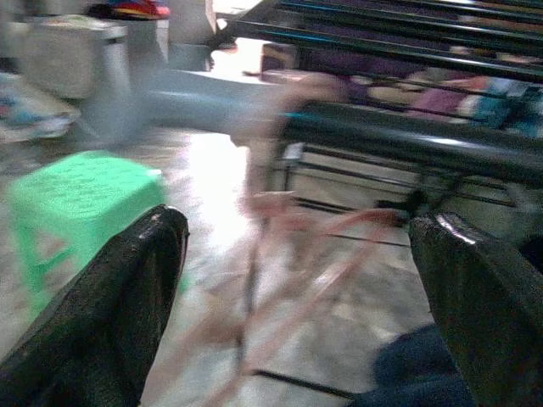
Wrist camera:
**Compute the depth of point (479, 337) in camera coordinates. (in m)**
0.072 metres

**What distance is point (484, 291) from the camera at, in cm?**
7.0 centimetres

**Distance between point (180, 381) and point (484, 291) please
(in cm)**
92.6 centimetres

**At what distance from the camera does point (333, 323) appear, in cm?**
100.6 centimetres

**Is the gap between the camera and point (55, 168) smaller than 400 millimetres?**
No

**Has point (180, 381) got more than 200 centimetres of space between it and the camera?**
No

